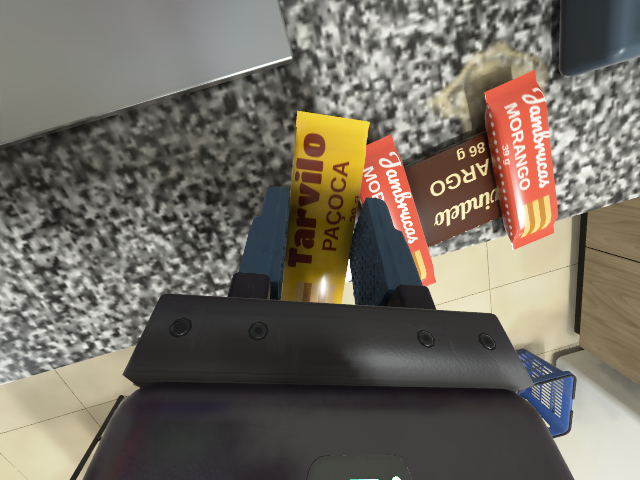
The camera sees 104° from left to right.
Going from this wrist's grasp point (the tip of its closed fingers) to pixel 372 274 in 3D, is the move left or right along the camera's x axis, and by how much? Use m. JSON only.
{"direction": "right", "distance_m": 0.020}

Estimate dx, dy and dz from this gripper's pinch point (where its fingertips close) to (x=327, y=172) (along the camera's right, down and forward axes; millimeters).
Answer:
(2, -23, -9)

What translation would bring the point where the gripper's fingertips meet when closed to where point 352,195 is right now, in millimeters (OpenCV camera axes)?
(15, -13, -5)

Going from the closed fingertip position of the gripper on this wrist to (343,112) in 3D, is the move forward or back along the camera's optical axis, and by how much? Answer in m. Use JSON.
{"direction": "forward", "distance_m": 0.051}

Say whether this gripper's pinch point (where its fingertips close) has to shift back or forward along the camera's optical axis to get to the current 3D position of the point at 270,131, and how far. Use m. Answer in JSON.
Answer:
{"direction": "forward", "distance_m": 0.051}

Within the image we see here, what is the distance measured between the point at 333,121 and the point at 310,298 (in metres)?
0.09

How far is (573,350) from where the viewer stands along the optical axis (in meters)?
1.48

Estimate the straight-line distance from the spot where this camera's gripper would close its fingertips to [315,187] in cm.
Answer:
1.8

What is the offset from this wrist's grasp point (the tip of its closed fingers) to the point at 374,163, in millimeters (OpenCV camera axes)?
(36, -43, 41)

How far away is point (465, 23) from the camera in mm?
172

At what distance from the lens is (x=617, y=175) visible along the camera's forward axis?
21.6cm

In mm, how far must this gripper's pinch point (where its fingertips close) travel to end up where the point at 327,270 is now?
27

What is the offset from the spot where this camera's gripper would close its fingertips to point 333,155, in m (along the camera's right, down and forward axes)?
(0.005, -0.031, -0.011)

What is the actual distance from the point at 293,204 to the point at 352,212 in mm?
31

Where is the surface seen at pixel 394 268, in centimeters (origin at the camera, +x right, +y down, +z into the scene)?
(2.7, 1.0, 8.9)

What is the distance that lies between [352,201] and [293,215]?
1.22 inches

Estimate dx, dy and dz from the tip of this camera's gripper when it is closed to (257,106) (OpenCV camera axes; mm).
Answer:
(-45, -85, 45)

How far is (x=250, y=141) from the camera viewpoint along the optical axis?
183 millimetres

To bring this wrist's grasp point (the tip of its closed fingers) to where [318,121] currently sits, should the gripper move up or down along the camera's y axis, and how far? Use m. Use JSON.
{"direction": "up", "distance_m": 0.048}

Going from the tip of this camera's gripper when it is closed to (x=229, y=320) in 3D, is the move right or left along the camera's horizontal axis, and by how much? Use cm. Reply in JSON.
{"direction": "left", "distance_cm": 2.3}
